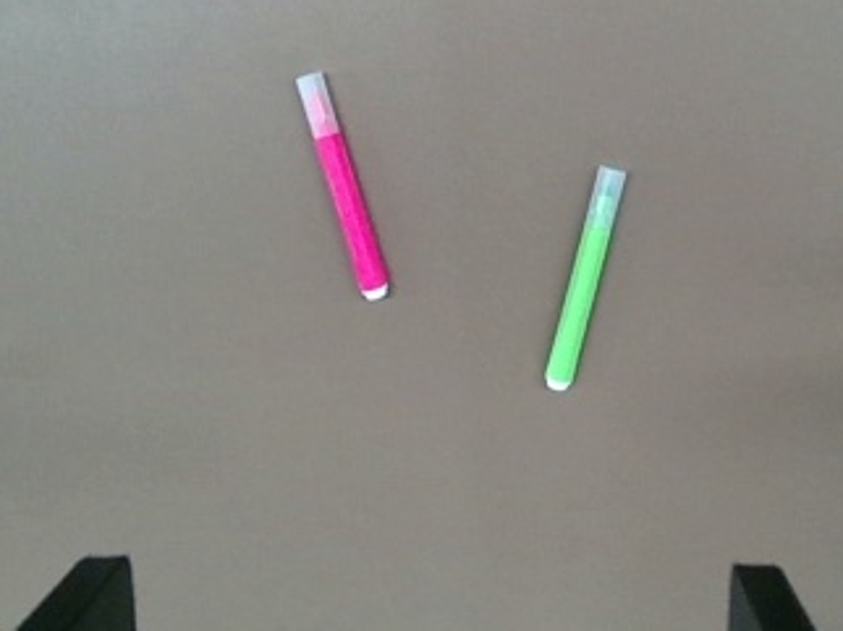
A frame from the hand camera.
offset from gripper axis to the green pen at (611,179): right: 7.1 cm, up: 3.6 cm
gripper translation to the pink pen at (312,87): left: 9.5 cm, up: 8.7 cm, forward: 41.5 cm
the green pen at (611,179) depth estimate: 56.6 cm
